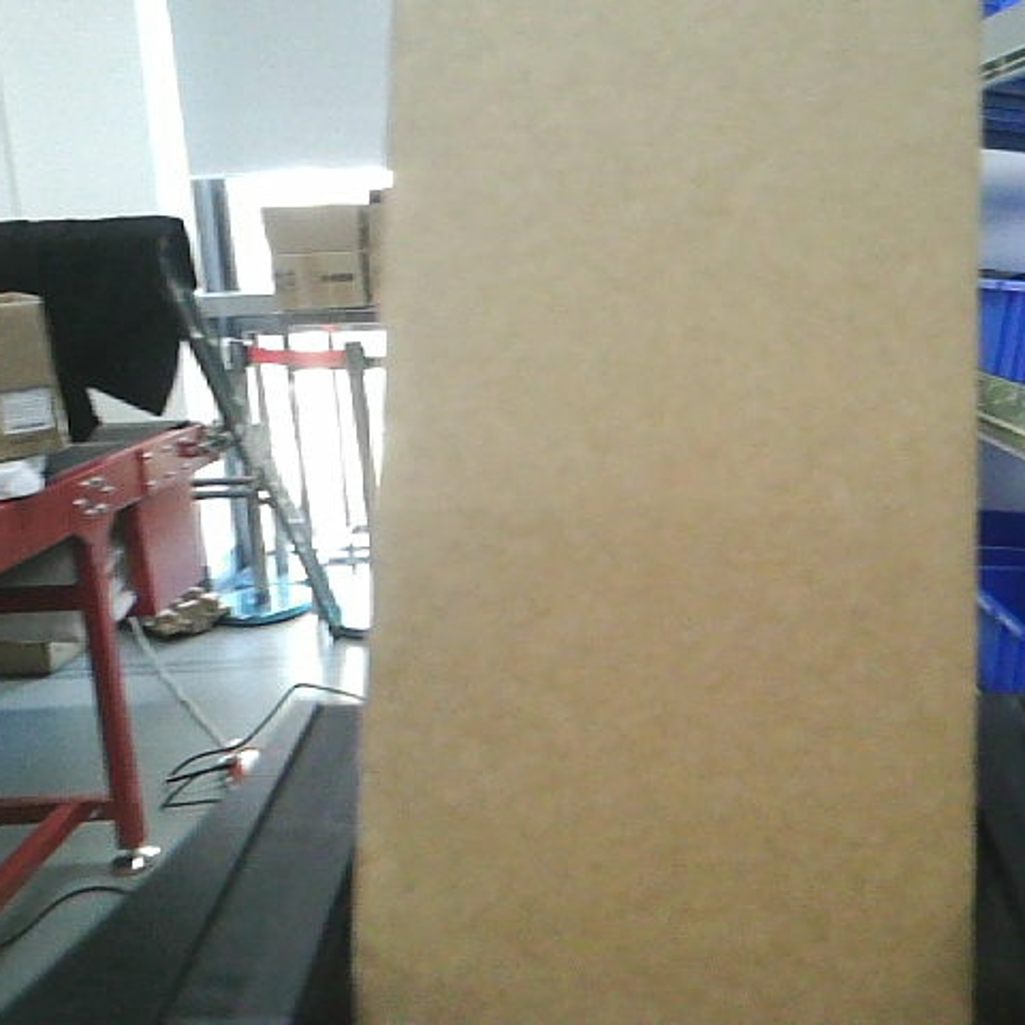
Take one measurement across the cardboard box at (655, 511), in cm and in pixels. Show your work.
Actual size ≈ 4.5 cm
Edges: (380, 510), (975, 514)
Size in pixels = √((975 - 380)² + (514 - 510)²) = 595 px
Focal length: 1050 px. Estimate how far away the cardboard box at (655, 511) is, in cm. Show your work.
Depth = focal length · actual size / size in pixels = 1050 · 4.5 / 595 = 7.9 cm
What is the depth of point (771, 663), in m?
0.079
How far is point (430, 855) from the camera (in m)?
0.078
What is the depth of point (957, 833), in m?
0.080
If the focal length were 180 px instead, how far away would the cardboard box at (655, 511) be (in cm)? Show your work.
Depth = focal length · actual size / size in pixels = 180 · 4.5 / 595 = 1.4 cm
